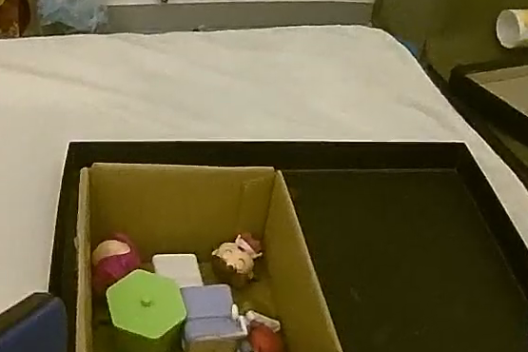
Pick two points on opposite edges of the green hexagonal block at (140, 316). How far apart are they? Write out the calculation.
Physical size ≈ 5.2 cm
Edge pixels: (111, 322), (185, 307)
Size in pixels = √((185 - 111)² + (322 - 307)²) = 76 px
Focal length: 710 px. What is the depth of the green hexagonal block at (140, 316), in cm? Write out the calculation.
Depth = focal length · physical size / size in pixels = 710 · 5.2 / 76 = 48.6 cm
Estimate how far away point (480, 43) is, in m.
1.115
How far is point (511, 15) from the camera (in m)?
1.074
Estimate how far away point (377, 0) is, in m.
2.147
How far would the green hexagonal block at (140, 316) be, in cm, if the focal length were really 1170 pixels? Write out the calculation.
Depth = focal length · physical size / size in pixels = 1170 · 5.2 / 76 = 80.1 cm
